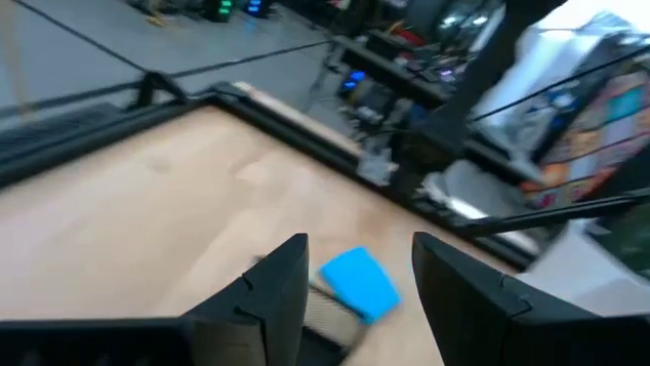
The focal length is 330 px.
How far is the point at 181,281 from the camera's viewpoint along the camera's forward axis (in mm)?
273

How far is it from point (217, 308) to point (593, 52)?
5.314 m

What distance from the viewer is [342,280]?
0.348m

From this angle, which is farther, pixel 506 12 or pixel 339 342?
pixel 506 12

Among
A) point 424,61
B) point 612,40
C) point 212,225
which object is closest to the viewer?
point 212,225

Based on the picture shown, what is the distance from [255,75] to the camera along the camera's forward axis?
352.1 cm

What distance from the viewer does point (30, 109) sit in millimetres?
1624

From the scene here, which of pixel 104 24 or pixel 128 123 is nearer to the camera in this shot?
pixel 128 123

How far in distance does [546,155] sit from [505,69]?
13.833ft

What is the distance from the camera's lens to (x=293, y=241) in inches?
3.87

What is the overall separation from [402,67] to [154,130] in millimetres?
776

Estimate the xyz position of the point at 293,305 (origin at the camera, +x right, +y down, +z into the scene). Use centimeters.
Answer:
(-0.8, 3.0, 8.1)

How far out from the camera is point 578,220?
48.3 cm

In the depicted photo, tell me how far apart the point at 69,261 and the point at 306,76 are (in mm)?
4371

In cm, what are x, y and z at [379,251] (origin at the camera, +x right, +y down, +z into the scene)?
(7.2, 9.1, 43.6)

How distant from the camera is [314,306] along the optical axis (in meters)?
0.315

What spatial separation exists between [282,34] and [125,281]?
5723 mm

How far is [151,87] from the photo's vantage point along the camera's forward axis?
480mm

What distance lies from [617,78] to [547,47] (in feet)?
3.070

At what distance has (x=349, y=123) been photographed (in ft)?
11.632

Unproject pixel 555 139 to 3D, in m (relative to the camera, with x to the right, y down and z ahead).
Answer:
(2.772, -0.517, 3.946)

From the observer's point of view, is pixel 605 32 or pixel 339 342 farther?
pixel 605 32

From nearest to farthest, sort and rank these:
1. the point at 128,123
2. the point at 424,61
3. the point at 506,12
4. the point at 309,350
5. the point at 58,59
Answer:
the point at 309,350 < the point at 128,123 < the point at 506,12 < the point at 424,61 < the point at 58,59
